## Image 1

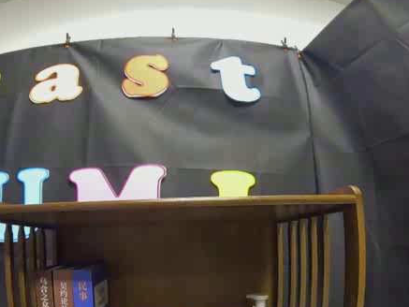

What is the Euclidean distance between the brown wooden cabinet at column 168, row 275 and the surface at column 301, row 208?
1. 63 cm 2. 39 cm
2.
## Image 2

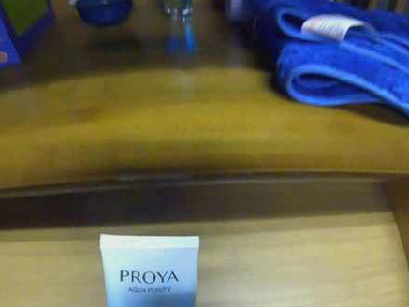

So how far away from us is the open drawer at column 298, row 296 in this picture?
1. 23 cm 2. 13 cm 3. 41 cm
1.
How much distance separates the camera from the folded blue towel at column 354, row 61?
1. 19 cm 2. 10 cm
1.
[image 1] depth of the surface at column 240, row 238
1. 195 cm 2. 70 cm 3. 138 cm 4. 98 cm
2.
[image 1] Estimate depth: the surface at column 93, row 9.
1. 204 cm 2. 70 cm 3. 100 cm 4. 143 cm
4.
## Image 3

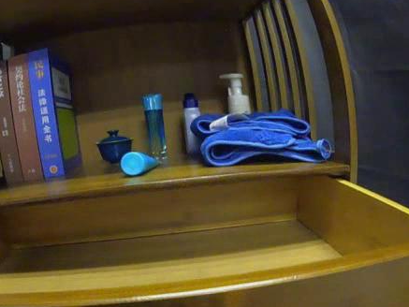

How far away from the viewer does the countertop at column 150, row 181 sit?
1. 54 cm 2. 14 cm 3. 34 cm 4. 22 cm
3.
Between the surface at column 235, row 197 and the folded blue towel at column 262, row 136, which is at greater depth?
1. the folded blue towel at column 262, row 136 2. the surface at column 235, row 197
2.
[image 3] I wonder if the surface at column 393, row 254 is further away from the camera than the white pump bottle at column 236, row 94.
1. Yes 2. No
2.
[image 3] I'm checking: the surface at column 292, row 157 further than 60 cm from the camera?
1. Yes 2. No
2.
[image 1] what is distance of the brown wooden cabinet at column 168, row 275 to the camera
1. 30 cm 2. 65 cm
2.
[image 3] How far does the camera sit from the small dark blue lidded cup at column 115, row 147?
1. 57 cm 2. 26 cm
1.
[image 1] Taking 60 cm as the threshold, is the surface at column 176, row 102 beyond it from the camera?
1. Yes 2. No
1.
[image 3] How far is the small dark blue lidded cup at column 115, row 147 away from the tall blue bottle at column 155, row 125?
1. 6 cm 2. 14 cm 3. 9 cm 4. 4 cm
3.
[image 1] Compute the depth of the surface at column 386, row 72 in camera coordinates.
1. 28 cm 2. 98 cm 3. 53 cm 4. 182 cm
2.
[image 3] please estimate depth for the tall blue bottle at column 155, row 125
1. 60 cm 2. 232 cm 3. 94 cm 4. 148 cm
1.
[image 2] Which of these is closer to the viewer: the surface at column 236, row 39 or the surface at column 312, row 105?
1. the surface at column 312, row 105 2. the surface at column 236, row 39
1.
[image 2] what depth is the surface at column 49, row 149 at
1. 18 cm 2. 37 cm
1.
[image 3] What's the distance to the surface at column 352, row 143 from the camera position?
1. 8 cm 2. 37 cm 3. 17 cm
2.
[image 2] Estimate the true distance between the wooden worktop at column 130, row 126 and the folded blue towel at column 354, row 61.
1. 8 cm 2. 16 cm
2.
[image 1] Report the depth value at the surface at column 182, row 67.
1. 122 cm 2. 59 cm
1.
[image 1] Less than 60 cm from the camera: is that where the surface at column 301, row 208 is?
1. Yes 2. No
1.
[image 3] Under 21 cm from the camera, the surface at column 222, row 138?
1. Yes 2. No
2.
